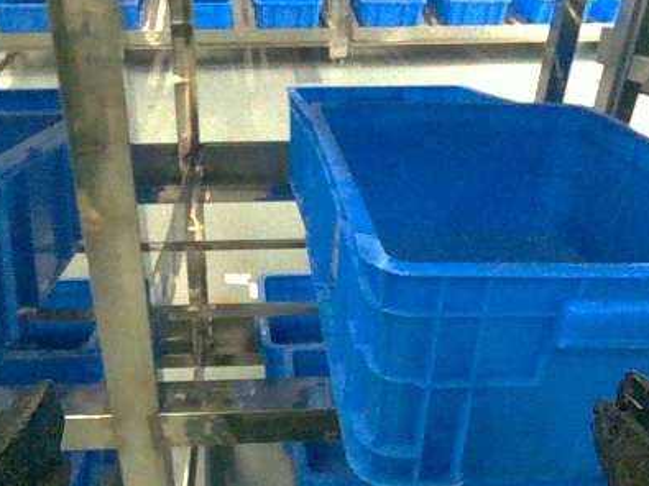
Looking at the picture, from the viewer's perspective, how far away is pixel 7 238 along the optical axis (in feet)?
1.775

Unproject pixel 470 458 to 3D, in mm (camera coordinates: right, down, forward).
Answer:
(92, 138, 428)

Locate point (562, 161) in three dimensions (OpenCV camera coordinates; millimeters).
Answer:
(278, -96, 795)

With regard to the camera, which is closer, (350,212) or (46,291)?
(350,212)

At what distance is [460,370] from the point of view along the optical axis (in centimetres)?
39.5

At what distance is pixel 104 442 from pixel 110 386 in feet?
0.199

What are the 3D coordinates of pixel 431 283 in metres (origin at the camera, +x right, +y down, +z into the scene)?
(0.057, 0.022, 0.365)

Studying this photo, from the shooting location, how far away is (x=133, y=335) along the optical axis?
470 mm

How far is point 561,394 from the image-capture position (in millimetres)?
409

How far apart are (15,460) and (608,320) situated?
347 millimetres

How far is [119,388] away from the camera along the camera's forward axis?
1.618ft

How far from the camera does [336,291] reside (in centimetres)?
52.7

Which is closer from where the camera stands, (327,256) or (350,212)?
(350,212)

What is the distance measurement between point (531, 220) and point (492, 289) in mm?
487

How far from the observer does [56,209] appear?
68.8cm

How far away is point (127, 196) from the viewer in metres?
0.412

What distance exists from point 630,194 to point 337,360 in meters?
0.362

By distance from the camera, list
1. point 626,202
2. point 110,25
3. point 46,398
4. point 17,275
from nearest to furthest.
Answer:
1. point 46,398
2. point 110,25
3. point 17,275
4. point 626,202

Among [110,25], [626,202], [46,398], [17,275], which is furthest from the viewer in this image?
[626,202]

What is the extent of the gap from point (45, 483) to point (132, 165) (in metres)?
0.333

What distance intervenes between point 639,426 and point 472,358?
0.998ft

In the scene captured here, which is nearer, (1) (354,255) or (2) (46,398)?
(2) (46,398)

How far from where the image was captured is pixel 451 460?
425 mm
